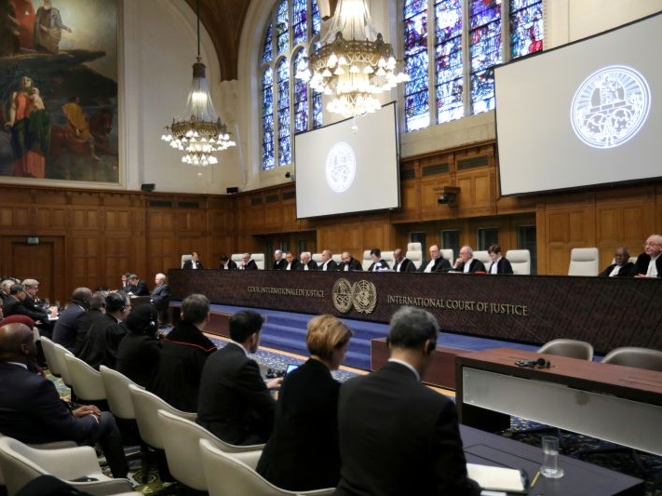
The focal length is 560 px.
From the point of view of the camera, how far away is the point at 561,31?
28.8 feet

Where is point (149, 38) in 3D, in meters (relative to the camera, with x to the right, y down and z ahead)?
(-5.16, -5.95, 15.85)

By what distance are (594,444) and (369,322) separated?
4.25m

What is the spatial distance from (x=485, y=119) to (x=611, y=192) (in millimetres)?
2702

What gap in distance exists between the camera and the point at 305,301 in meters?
8.94

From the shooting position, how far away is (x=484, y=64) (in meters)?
10.3

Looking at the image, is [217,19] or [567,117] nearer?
[567,117]

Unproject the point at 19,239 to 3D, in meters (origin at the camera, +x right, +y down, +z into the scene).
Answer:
(-7.80, -0.21, 13.94)

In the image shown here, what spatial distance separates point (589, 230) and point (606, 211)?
1.22ft

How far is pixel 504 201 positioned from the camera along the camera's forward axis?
9747mm

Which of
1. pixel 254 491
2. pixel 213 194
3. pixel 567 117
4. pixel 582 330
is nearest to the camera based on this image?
pixel 254 491

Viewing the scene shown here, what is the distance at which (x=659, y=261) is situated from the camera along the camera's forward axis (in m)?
6.10

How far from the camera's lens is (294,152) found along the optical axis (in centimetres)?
1414

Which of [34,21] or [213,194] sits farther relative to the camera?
[213,194]

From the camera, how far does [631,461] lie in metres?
3.49

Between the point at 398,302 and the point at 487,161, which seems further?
the point at 487,161

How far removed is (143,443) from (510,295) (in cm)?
412

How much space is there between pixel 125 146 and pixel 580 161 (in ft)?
39.0

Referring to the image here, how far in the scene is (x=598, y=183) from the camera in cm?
808

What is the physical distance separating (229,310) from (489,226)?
199 inches

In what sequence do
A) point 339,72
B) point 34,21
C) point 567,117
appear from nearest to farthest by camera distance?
point 339,72 < point 567,117 < point 34,21

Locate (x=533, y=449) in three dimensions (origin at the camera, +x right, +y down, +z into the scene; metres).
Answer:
(0.84, 0.83, 2.30)

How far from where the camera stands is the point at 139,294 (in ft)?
38.0
